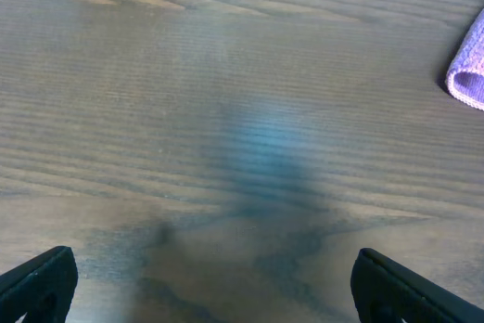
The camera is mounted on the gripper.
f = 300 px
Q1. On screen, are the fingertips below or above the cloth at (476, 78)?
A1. The fingertips appear below the cloth at (476, 78) in the image.

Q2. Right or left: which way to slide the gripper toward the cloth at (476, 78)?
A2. Pretty sure it's right.

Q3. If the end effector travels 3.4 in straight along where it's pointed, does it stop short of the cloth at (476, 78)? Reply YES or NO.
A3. YES

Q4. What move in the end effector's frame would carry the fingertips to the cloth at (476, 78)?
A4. Move 8.4 in right, 0.9 in up and 6.8 in forward.

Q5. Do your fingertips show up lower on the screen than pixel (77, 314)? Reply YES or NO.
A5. NO.

